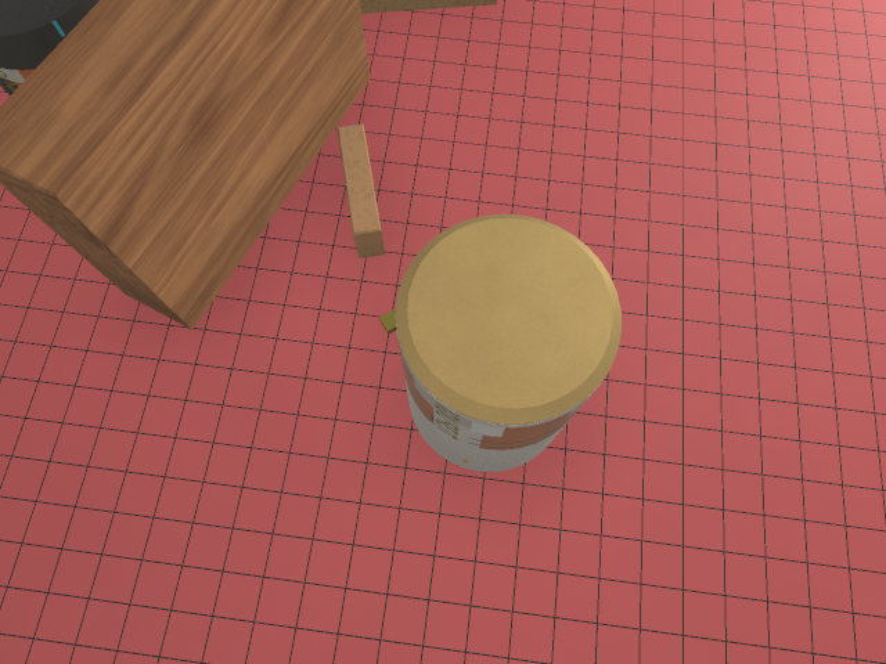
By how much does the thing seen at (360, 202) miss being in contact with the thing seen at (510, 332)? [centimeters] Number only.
5
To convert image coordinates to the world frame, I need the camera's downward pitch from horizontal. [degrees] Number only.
70
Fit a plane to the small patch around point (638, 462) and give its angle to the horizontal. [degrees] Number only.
0
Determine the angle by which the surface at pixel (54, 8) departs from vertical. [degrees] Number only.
0
